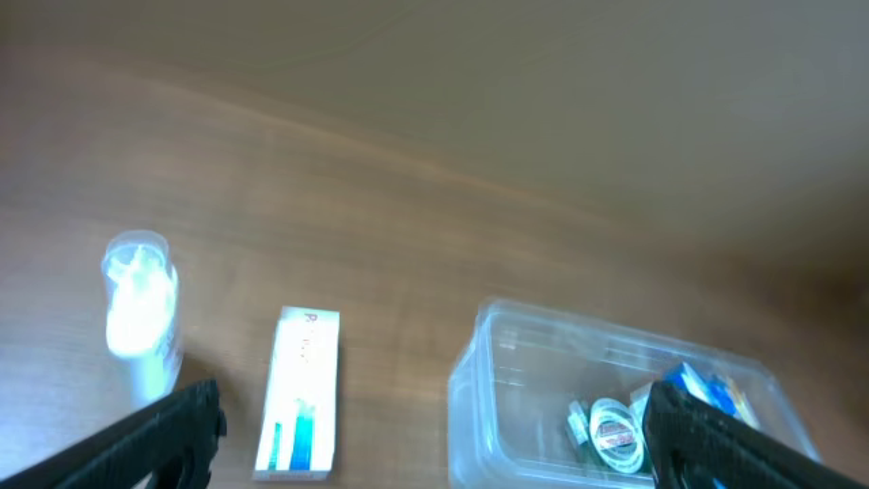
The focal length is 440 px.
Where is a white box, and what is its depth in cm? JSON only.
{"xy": [304, 394], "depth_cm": 32.8}
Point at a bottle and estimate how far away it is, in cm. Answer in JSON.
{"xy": [140, 313], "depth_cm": 24.3}
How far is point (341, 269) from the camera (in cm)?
45.8
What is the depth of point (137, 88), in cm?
53.4
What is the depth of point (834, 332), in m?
0.74
